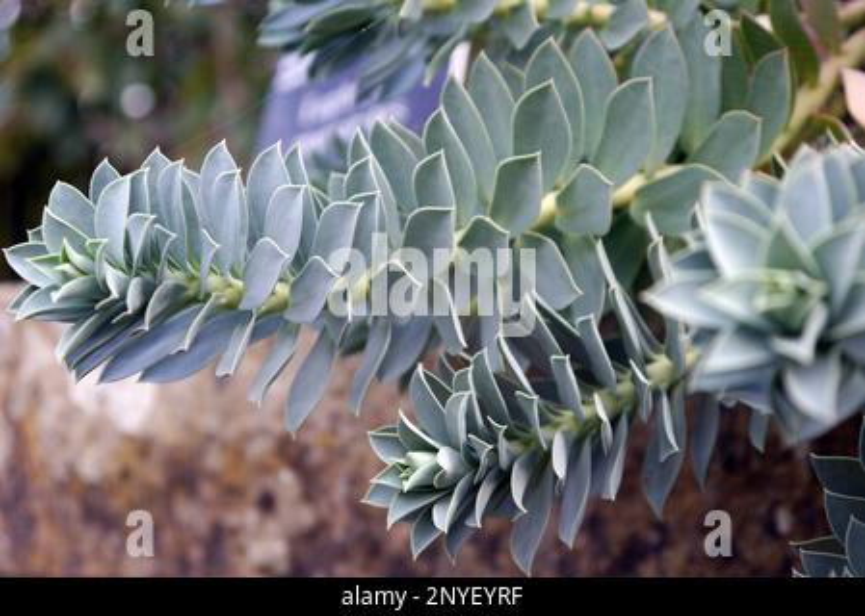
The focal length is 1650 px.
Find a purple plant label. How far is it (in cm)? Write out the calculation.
Pixel: (334, 106)
Endpoints: (264, 110), (438, 101)
Apparent span = sqrt((438 - 264)^2 + (110 - 101)^2) = 174 px
Actual span ≈ 9.8 cm
Distance = focal length * actual span / apparent span = 1650 * 9.8 / 174 = 92.9 cm
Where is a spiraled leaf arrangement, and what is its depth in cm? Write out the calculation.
Pixel: (540, 430)
Endpoints: (366, 499), (690, 364)
Apparent span = sqrt((690 - 366)^2 + (499 - 364)^2) = 351 px
Actual span ≈ 11.3 cm
Distance = focal length * actual span / apparent span = 1650 * 11.3 / 351 = 53.1 cm
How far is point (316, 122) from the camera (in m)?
0.93
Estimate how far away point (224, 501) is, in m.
1.00
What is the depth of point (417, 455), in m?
0.52
